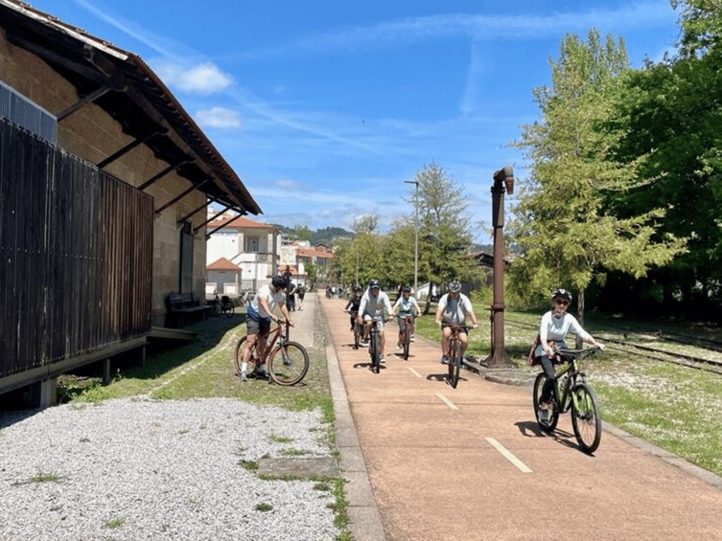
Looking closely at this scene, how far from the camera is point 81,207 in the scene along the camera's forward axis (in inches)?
359

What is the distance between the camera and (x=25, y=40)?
33.2 feet

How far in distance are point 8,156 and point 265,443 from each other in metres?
3.73

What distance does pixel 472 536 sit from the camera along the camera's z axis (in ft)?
14.9

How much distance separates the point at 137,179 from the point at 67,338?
8901 millimetres

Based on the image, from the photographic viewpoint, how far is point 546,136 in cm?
1591

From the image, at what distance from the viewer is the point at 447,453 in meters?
6.86

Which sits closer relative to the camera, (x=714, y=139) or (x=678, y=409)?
(x=678, y=409)

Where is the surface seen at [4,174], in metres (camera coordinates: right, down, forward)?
(-3.41, -0.92, 6.84)

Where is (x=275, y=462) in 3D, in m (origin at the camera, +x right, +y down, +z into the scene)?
(-0.74, 1.67, 6.13)

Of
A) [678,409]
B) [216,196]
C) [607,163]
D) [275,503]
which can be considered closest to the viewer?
[275,503]

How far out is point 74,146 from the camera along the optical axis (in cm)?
1230

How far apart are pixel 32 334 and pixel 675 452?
687cm

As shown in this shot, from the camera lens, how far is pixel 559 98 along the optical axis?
1686 cm

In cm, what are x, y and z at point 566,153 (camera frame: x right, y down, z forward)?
(460, -262, 1561)

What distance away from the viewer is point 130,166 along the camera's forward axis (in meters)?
16.2

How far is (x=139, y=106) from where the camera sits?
1219cm

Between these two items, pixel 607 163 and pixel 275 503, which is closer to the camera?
pixel 275 503

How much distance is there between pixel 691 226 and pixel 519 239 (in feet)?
56.4

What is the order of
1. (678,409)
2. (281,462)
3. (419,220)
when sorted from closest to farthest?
(281,462)
(678,409)
(419,220)

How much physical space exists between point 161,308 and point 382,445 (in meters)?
14.1

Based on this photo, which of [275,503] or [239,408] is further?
[239,408]

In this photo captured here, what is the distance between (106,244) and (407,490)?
657cm
